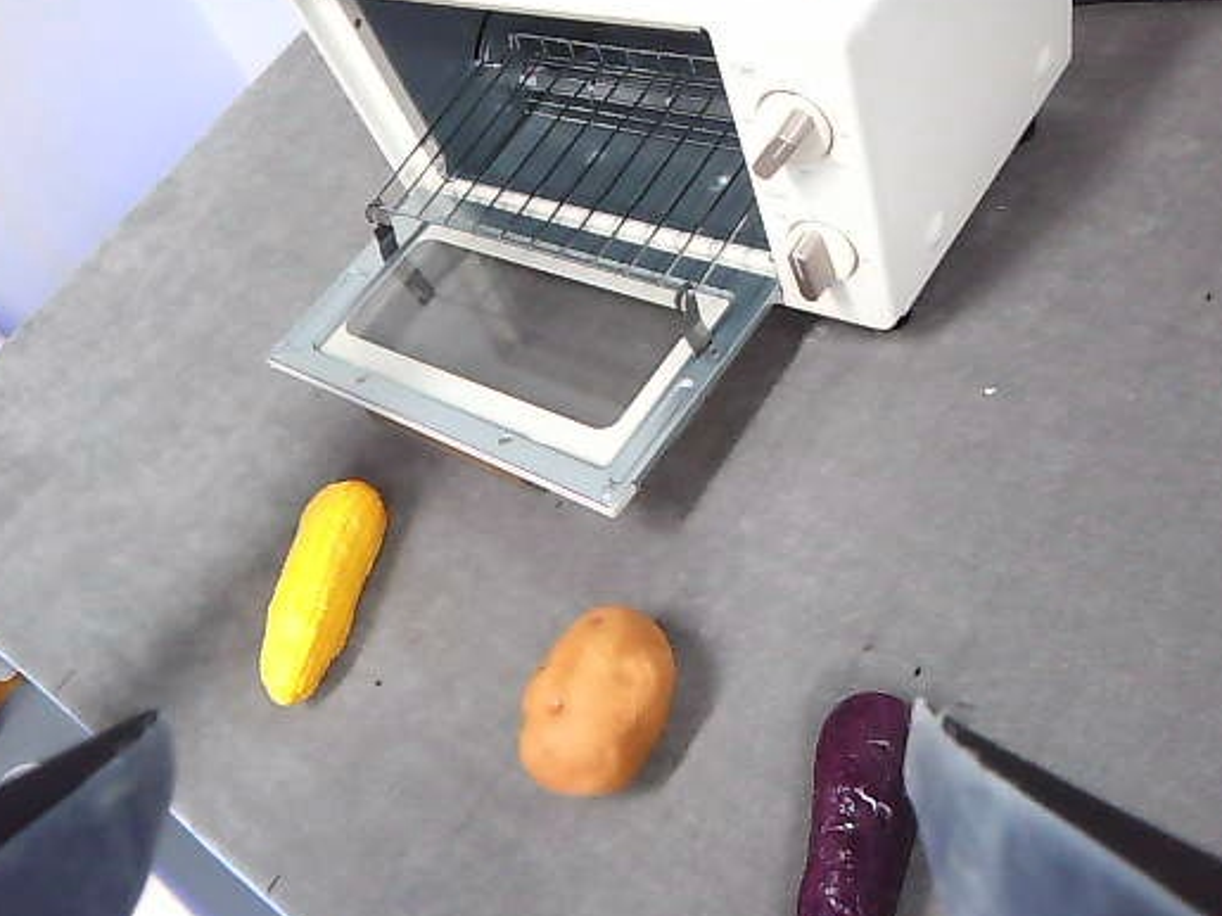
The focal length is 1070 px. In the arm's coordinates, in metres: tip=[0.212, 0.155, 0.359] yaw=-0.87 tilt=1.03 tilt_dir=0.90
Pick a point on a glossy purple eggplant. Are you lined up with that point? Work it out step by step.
Glossy purple eggplant: at (850, 876)
Going straight down, the gripper lands: below the image
Gap right in the image ≈ 0.023 m
Gap up in the image ≈ 0.077 m
Image right, in the arm's axes = (cos(yaw), sin(yaw)) = (cos(-0.87), sin(-0.87)) = (0.645, -0.764)
Image up, in the arm's axes = (-sin(yaw), cos(yaw)) = (0.764, 0.645)
Move = gap right × image right + gap up × image up = 0.023 × (0.645, -0.764) + 0.077 × (0.764, 0.645) = (0.074, 0.032) m
Goal = tip + move = (0.212, 0.155) + (0.074, 0.032) = (0.286, 0.187) m
Length of the move = √(0.074² + 0.032²) = 0.081 m
Lined up (within 0.02 m)? 0.081 ≥ 0.02, so no
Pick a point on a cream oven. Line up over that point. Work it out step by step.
Cream oven: at (822, 105)
Going straight down, the gripper lands: below the image
Gap right in the image ≈ 0.063 m
Gap up in the image ≈ 0.345 m
Image right, in the arm's axes = (cos(yaw), sin(yaw)) = (cos(-0.87), sin(-0.87)) = (0.645, -0.764)
Image up, in the arm's axes = (-sin(yaw), cos(yaw)) = (0.764, 0.645)
Move = gap right × image right + gap up × image up = 0.063 × (0.645, -0.764) + 0.345 × (0.764, 0.645) = (0.304, 0.174) m
Goal = tip + move = (0.212, 0.155) + (0.304, 0.174) = (0.516, 0.329) m
Length of the move = √(0.304² + 0.174²) = 0.350 m
Lined up to begin with (within 0.02 m)? 0.350 ≥ 0.02, so no
